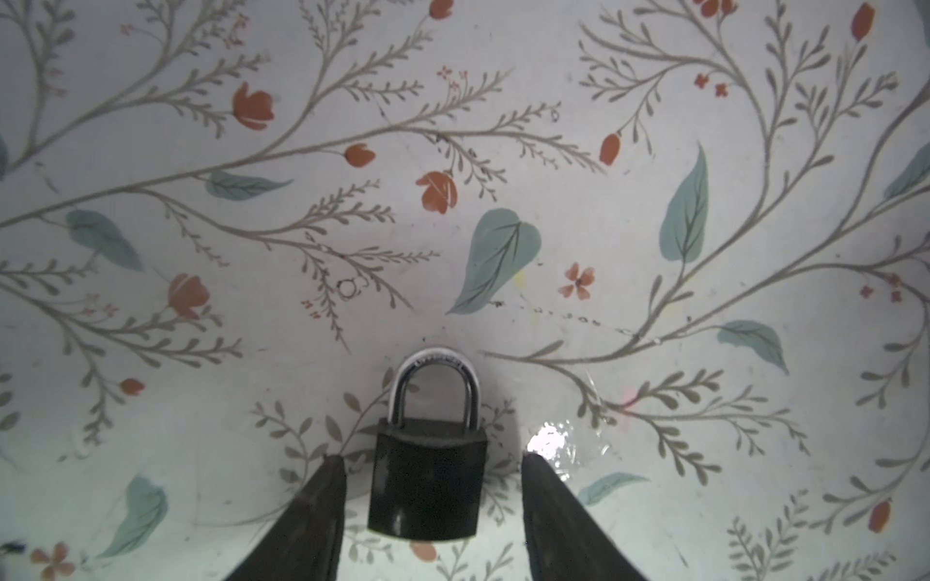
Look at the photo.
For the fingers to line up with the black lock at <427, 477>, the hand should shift 2 mm to the left.
